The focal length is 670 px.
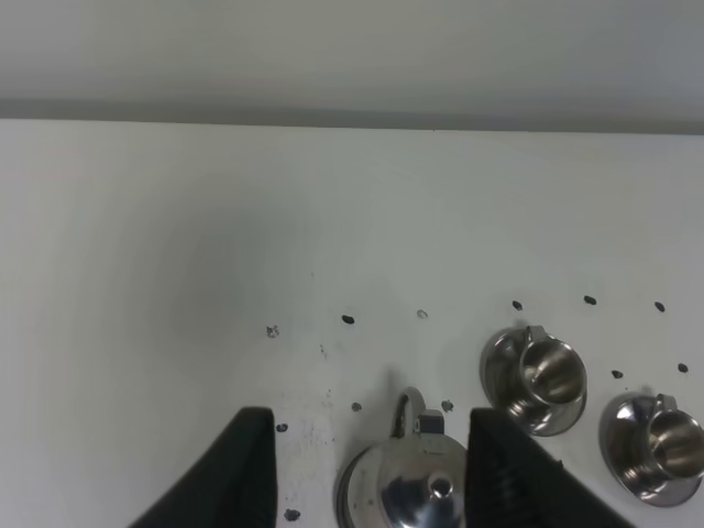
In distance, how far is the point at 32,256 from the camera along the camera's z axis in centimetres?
51.4

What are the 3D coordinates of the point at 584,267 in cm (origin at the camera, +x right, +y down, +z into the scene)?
(22.2, 0.7, 63.7)

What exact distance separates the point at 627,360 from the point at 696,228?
0.191 metres

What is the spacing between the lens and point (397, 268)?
1.933 ft

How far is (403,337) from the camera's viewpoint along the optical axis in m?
0.559

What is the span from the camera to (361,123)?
0.698m

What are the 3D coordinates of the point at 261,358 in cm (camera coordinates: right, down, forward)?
(-6.9, 7.6, 52.1)

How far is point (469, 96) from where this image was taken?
68.7 centimetres

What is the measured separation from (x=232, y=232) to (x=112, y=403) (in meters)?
0.168

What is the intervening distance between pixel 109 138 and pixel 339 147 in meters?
0.205

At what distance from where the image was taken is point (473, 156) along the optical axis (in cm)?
67.1

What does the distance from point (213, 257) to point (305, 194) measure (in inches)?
4.16

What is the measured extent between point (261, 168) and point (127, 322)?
18.4cm

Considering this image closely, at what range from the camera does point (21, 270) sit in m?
0.508

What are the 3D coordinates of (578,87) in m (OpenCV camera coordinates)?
(0.238, -0.180, 0.704)

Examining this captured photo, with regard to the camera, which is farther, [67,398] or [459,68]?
[459,68]

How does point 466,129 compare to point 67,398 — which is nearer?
point 67,398

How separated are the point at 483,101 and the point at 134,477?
487mm

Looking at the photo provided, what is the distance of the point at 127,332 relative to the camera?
1.654 ft

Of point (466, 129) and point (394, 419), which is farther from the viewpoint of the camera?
point (466, 129)

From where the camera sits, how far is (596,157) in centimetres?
71.1
